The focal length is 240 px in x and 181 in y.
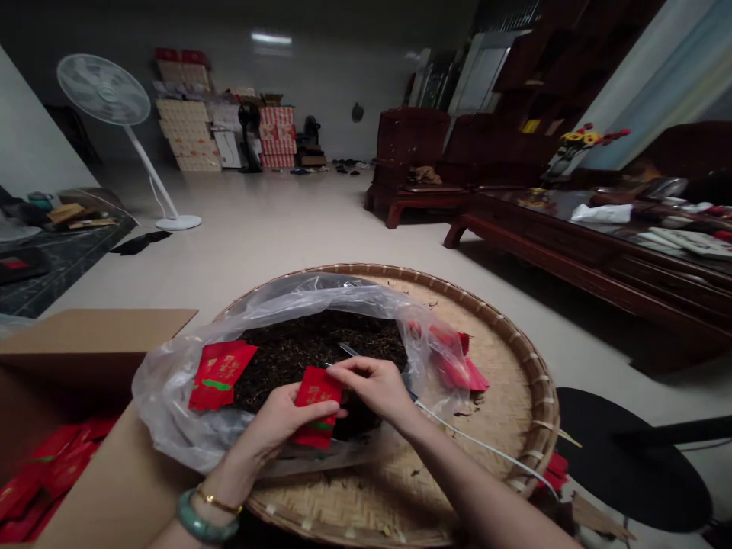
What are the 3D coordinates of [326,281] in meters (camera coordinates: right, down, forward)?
(-0.093, 0.023, 0.537)

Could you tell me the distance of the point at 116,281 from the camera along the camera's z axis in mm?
1076

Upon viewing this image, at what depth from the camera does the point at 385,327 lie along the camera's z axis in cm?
47.8

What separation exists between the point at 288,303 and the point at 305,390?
17.9 centimetres

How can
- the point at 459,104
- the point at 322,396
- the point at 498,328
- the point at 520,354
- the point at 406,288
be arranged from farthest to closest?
the point at 459,104
the point at 406,288
the point at 498,328
the point at 520,354
the point at 322,396

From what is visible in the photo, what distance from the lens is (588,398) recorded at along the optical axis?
0.99m

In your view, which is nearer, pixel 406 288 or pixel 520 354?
pixel 520 354

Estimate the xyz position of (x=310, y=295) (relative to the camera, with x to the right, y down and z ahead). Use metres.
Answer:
(-0.103, 0.051, 0.425)

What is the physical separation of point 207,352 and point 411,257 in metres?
1.57

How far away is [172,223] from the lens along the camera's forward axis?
1781 millimetres

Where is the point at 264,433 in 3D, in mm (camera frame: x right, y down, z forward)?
(-115, 236, 253)

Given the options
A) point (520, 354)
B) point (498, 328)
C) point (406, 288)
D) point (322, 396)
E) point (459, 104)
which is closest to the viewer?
point (322, 396)

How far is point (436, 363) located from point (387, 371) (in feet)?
0.68

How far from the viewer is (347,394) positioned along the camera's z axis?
0.32 metres

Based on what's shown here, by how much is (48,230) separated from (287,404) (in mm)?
2335

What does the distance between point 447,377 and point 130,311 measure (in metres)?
0.80

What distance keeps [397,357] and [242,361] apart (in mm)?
273

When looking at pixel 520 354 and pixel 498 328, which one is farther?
pixel 498 328

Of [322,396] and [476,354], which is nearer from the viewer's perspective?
[322,396]

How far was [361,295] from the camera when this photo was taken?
0.48 meters

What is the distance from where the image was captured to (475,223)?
163.4 centimetres

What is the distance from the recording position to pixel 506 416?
45.6 cm

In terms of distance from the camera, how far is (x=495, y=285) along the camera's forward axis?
1.56 meters
